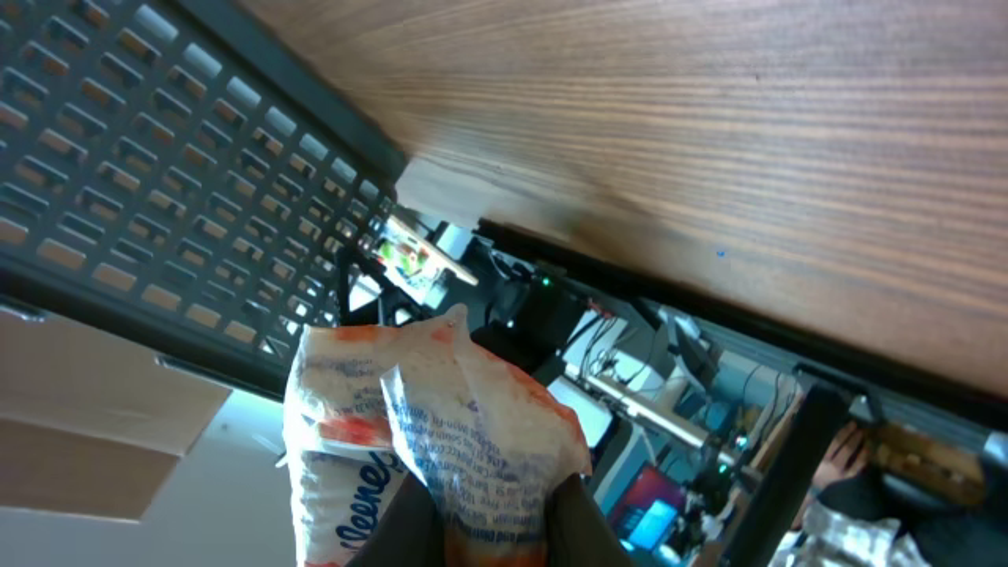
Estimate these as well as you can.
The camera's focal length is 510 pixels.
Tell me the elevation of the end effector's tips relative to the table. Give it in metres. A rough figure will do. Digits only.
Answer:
0.14
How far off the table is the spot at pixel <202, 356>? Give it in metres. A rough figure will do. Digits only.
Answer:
0.26
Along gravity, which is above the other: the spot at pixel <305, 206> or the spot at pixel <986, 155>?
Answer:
spot at pixel <305, 206>
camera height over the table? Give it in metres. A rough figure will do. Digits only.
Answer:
0.12
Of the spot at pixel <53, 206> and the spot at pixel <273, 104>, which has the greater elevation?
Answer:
spot at pixel <53, 206>
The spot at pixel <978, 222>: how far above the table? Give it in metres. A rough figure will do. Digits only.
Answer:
0.00
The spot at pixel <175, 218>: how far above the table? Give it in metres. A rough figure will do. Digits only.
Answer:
0.17
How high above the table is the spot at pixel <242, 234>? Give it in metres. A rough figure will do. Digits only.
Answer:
0.15
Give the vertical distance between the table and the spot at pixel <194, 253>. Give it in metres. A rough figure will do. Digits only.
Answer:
0.19
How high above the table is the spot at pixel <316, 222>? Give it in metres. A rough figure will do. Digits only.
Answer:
0.11
